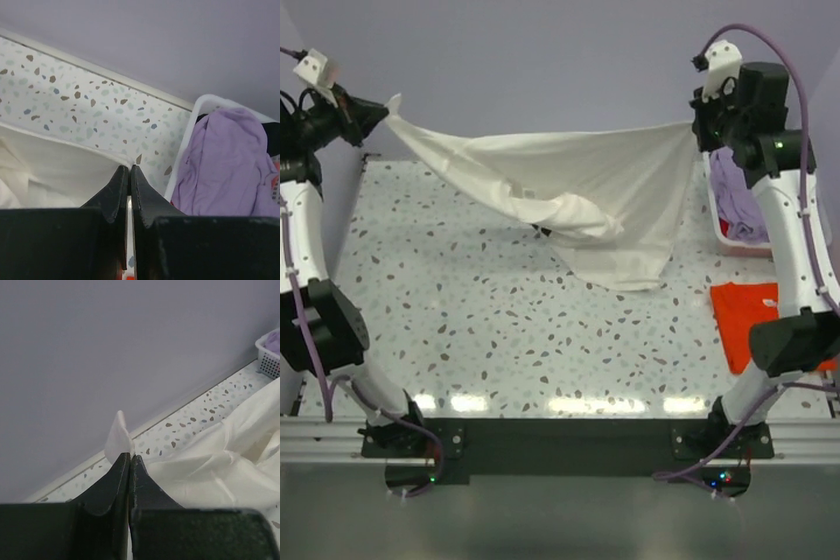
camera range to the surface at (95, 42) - 51 cm
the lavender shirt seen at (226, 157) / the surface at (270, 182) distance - 15 cm
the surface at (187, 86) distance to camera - 55 cm
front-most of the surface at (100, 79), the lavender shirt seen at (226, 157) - The lavender shirt seen at (226, 157)
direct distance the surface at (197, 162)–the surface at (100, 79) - 31 cm
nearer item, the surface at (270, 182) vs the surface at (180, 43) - The surface at (180, 43)
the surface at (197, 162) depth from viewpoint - 45 cm
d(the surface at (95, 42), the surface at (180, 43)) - 19 cm
